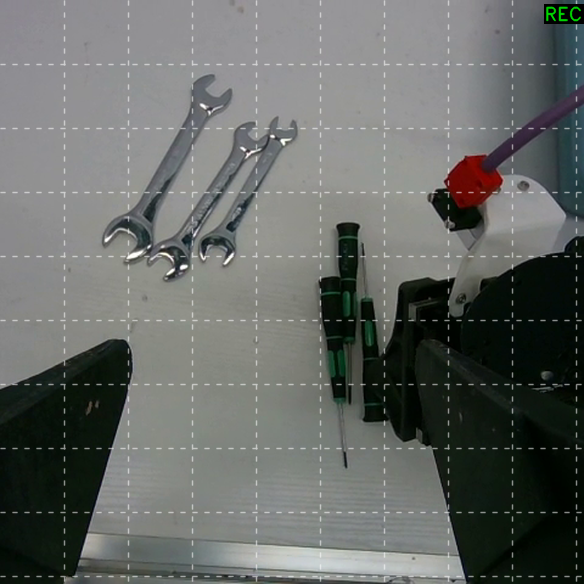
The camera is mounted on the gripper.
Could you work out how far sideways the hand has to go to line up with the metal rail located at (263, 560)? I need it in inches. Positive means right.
-0.5
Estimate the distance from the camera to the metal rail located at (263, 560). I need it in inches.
13.3
